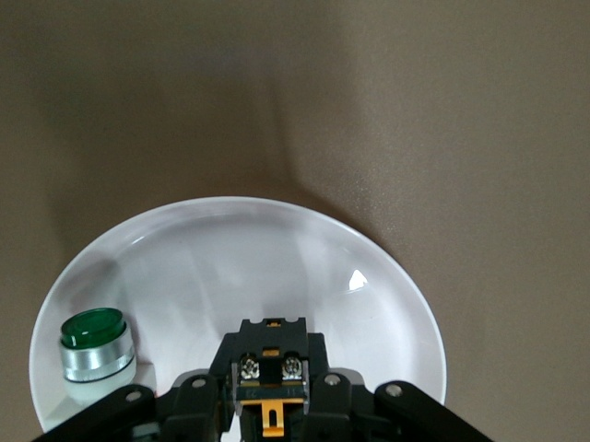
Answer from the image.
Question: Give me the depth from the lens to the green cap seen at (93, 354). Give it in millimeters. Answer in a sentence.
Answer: The distance from the camera to the green cap seen at (93, 354) is 140 mm.

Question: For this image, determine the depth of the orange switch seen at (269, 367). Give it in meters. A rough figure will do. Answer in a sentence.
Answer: Seen from the camera, the orange switch seen at (269, 367) lies at a depth of 0.13 m.

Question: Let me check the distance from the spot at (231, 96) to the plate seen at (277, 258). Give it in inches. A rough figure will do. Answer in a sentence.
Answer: The actual distance between the spot at (231, 96) and the plate seen at (277, 258) is close to 3 in.

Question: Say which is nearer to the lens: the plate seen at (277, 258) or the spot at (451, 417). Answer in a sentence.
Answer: When the plate seen at (277, 258) and the spot at (451, 417) are compared by distance to the camera, the closer is the spot at (451, 417).

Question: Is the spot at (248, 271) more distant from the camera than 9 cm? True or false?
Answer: true

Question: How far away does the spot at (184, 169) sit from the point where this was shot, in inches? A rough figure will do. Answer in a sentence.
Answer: The distance between the lens and the spot at (184, 169) is 6 in.

